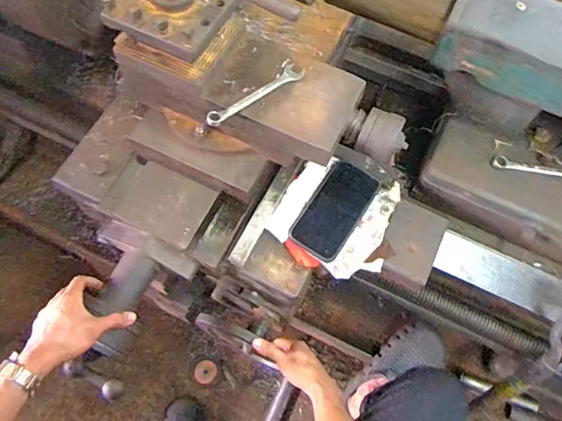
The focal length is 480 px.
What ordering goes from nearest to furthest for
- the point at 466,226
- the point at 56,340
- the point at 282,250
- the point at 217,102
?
the point at 56,340 < the point at 217,102 < the point at 282,250 < the point at 466,226

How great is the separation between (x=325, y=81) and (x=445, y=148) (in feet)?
0.724

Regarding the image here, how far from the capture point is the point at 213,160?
725mm

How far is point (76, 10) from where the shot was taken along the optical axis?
0.770m

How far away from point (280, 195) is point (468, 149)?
0.305m

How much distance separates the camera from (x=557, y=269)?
774mm

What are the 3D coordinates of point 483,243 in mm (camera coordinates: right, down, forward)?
(338, 54, 794)

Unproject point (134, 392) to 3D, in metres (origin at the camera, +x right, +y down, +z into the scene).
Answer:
(-0.442, 0.548, 1.436)

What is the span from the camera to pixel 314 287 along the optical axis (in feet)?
3.954

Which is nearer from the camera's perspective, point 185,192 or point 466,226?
point 185,192

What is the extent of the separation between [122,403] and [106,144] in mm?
948

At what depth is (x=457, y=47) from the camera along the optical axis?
0.639 meters

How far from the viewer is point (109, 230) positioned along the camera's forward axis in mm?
726

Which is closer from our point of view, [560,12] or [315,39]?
[560,12]

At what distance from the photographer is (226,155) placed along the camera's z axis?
731 mm

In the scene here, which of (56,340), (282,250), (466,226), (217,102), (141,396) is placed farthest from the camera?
(141,396)

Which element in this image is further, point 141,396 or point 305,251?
point 141,396

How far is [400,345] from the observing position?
106.6cm

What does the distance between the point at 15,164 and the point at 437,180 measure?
3.507 ft

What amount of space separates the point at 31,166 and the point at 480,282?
3.685 ft

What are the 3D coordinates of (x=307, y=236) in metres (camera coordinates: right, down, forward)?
(0.040, 0.039, 0.728)

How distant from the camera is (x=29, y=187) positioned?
1.268m

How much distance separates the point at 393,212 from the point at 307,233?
0.142m
